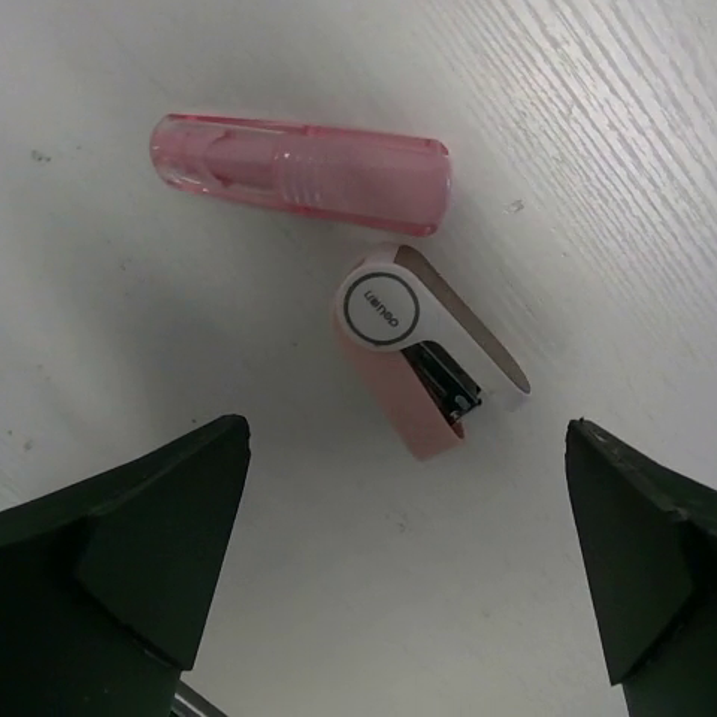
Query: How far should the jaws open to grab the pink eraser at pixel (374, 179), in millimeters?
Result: 24mm.
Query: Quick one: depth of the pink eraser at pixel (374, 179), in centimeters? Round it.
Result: 16cm.
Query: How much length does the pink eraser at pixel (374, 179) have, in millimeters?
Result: 86mm.
